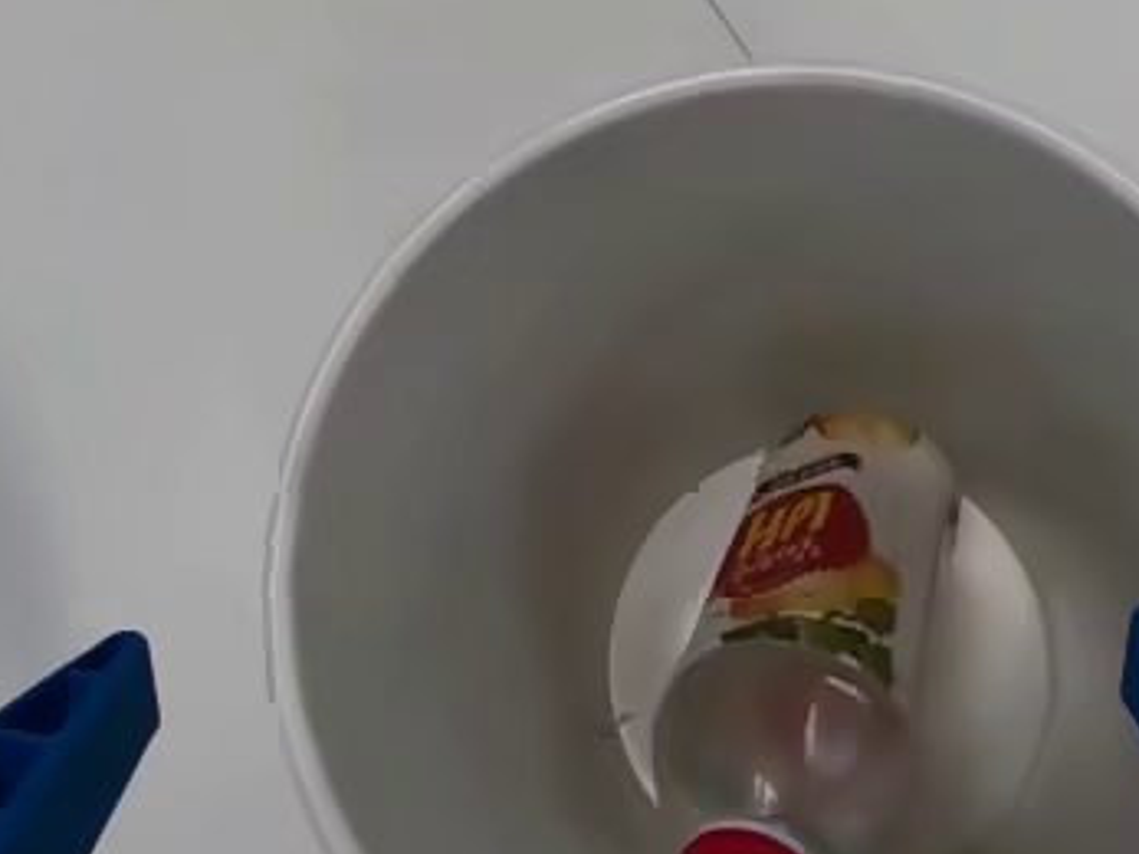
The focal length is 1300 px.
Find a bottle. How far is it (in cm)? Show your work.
Pixel: (786, 730)
Opposite edges: (681, 664), (905, 758)
Size in the image = sqrt((905 - 681)^2 + (758 - 664)^2) = 243 px
Actual size ≈ 5.8 cm
Depth = focal length * actual size / size in the image = 1300 * 5.8 / 243 = 31.0 cm
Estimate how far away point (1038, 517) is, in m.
0.413
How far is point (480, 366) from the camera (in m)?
0.325
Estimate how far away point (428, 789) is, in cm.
28.2
